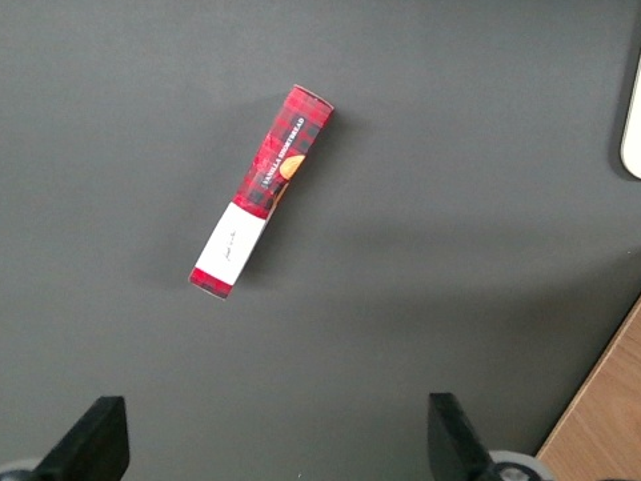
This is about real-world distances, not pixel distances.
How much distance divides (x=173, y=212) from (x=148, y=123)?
0.318ft

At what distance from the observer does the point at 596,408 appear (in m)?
0.580

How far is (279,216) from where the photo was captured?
568 mm

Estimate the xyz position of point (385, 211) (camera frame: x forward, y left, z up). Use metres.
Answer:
(0.561, -0.070, 0.032)

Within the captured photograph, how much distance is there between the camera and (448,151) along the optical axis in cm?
54.5

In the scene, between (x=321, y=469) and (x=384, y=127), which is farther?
(x=321, y=469)

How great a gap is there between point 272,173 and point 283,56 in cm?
13.4

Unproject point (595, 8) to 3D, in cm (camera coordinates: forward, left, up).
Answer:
(50.8, -27.1, 22.9)

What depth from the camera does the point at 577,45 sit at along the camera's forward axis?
51.8cm

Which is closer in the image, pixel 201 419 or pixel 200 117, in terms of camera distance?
pixel 200 117

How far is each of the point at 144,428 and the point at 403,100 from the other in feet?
1.611

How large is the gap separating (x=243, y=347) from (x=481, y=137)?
35.1 centimetres

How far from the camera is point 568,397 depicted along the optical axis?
24.75 inches

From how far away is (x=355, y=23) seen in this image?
507mm

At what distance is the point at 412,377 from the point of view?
61.7 centimetres

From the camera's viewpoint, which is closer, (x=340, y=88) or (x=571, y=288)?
(x=340, y=88)

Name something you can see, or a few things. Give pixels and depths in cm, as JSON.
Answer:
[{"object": "snack box", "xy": [263, 191], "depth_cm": 46.8}]

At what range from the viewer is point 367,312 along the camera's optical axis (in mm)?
592
